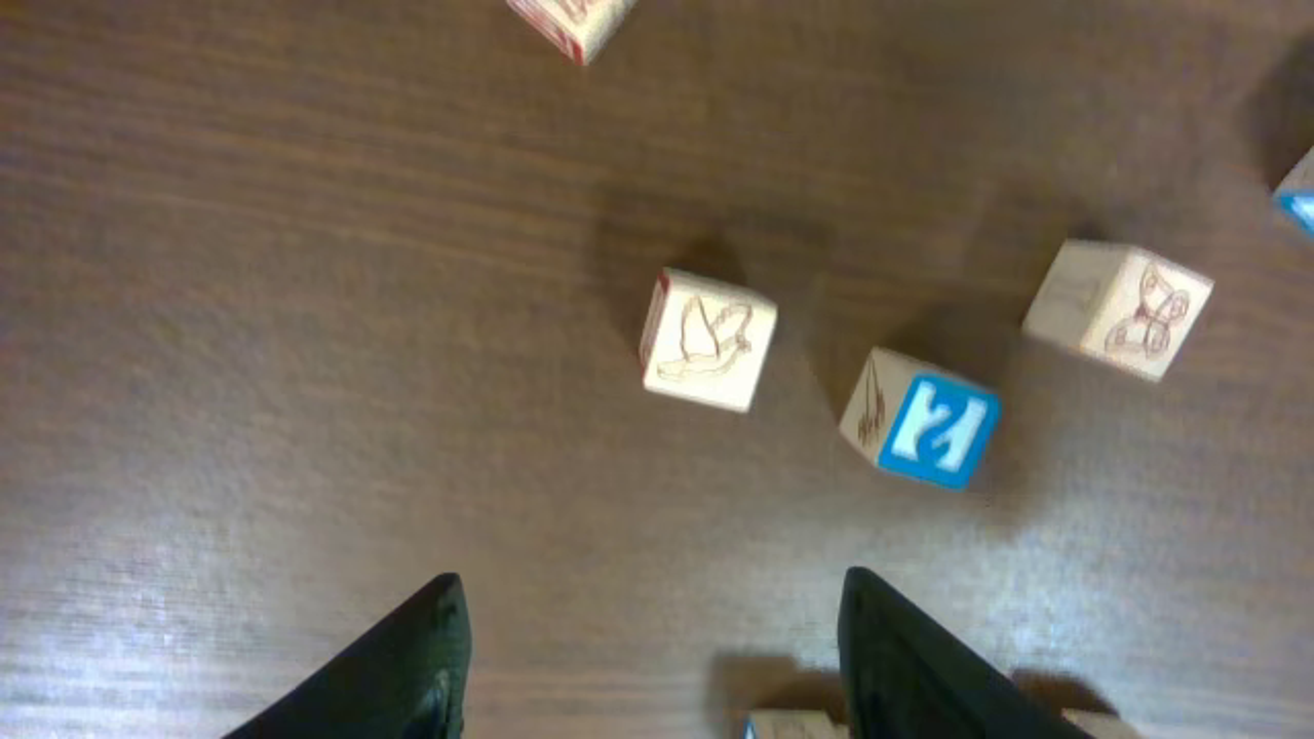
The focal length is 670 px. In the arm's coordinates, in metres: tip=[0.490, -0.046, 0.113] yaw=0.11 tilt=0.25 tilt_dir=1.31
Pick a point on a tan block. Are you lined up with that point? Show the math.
Tan block: at (1119, 298)
Where the gripper would land: (621, 393)
Offset right in the picture ≈ 0.139 m
Offset up in the picture ≈ 0.034 m
Picture right, in the arm's axes = (cos(yaw), sin(yaw)) = (cos(0.11), sin(0.11)) = (0.994, 0.110)
Picture up, in the arm's axes = (-sin(yaw), cos(yaw)) = (-0.110, 0.994)
Move = offset right · picture right + offset up · picture up = 0.139 · (0.994, 0.110) + 0.034 · (-0.110, 0.994) = (0.134, 0.049) m
New position = tip + move = (0.490, -0.046) + (0.134, 0.049) = (0.624, 0.003) m
Length of the move = √(0.134² + 0.049²) = 0.143 m
Lined up (within 0.02 m)? 0.143 ≥ 0.02, so no
